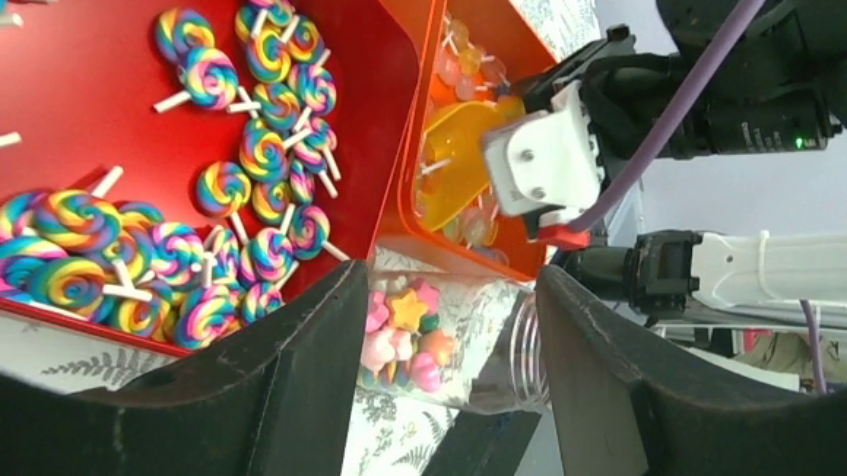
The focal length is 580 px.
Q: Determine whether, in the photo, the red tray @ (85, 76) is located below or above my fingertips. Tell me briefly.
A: In the photo, the red tray @ (85, 76) is above the fingertips.
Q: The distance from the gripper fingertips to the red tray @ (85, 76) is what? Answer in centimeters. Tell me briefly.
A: Estimated at 17.1 cm.
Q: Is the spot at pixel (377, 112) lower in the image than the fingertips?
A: No.
